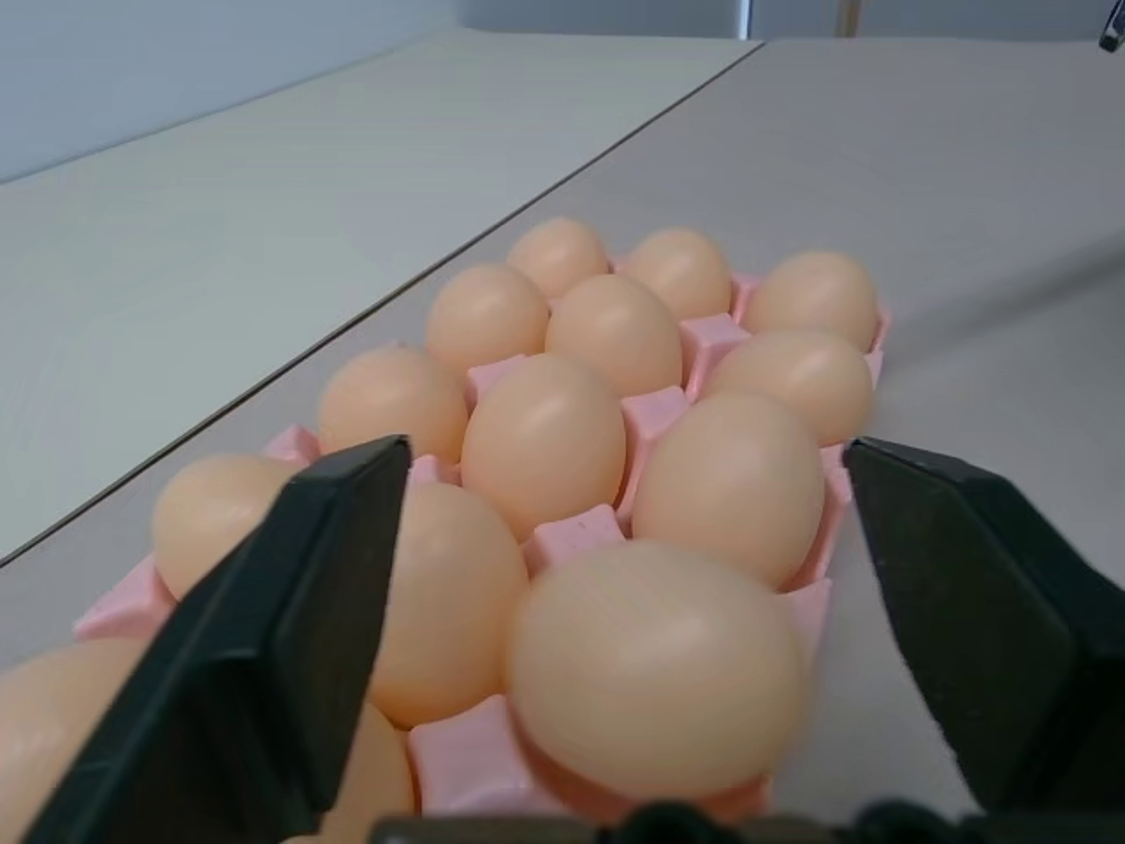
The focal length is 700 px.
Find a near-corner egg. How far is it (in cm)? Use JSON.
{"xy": [610, 324], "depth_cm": 18.4}
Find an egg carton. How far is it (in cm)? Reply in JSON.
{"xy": [479, 765], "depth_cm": 10.5}
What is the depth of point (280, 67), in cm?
65.2
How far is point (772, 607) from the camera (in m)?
0.112
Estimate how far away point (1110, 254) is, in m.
0.281
